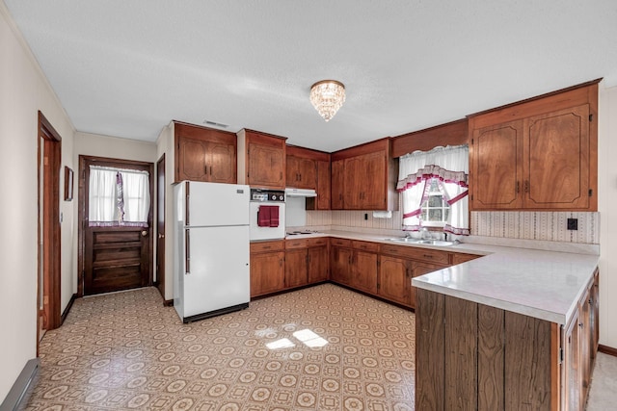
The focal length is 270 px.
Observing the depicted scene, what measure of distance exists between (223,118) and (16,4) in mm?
1891

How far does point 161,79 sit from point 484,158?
3299 millimetres

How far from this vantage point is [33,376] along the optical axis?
1991 millimetres

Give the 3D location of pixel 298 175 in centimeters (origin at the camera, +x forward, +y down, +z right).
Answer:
(471, -53, -18)

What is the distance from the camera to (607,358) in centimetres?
236

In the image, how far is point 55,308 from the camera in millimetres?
2912

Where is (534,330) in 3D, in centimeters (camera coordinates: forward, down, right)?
(117, 55, 99)

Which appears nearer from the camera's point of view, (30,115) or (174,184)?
(30,115)

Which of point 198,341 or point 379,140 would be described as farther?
point 379,140

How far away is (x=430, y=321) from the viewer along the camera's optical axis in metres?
1.52

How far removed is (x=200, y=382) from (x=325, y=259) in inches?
112

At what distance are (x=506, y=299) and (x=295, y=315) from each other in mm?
2484

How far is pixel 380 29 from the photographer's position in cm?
163

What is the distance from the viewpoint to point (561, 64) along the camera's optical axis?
79.3 inches

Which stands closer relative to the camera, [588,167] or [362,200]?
[588,167]

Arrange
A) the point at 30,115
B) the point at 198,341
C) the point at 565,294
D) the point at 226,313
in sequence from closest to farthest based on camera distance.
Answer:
the point at 565,294 → the point at 30,115 → the point at 198,341 → the point at 226,313

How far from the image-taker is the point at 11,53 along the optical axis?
1.65 meters

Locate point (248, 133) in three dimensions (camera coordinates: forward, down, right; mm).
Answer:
(3744, -1014, -845)

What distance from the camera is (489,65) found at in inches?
80.0

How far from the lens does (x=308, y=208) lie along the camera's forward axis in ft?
16.8

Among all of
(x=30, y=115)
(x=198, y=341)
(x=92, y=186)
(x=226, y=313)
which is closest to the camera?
(x=30, y=115)

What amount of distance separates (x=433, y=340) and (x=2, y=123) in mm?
2820

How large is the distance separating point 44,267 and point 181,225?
1.45m
